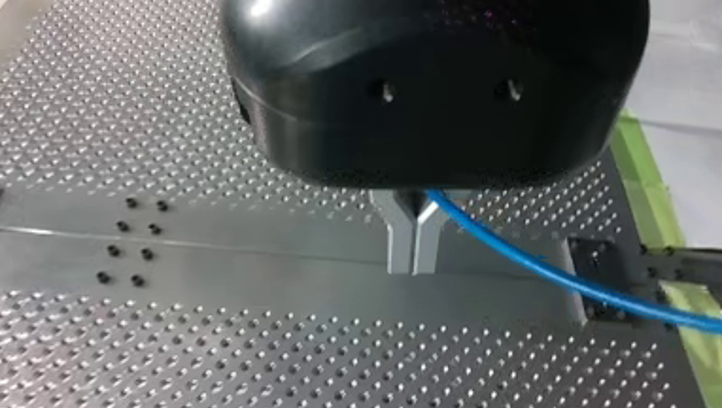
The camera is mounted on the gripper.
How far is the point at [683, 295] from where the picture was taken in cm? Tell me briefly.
The point at [683, 295] sits about 56.4 centimeters away.
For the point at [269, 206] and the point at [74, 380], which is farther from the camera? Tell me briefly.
My answer is the point at [269, 206].
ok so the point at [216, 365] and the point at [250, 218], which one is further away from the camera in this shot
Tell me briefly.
The more distant is the point at [250, 218].
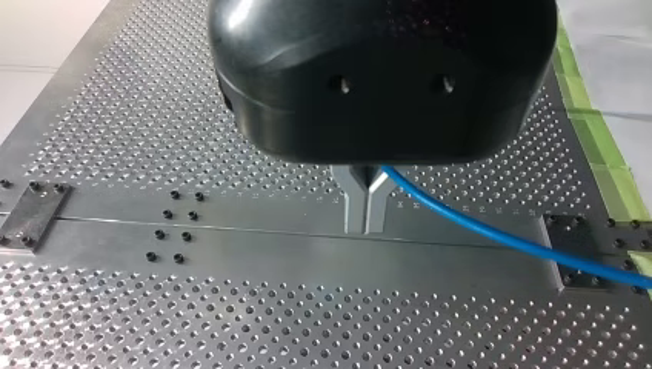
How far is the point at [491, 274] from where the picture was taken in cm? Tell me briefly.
The point at [491, 274] sits about 51.4 centimeters away.
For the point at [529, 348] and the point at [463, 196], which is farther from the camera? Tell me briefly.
My answer is the point at [463, 196].
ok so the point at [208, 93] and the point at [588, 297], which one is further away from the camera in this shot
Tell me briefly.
The more distant is the point at [208, 93].
